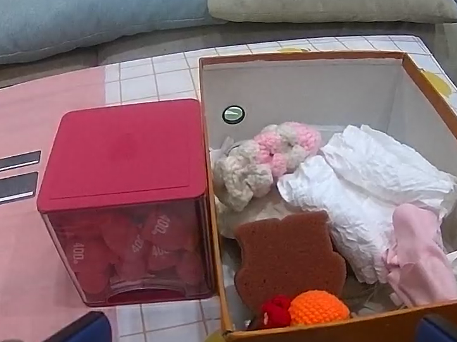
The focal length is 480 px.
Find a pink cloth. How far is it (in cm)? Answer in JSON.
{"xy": [421, 277], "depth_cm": 28.5}
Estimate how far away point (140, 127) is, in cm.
35.0
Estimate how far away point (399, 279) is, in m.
0.311
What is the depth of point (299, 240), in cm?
31.3
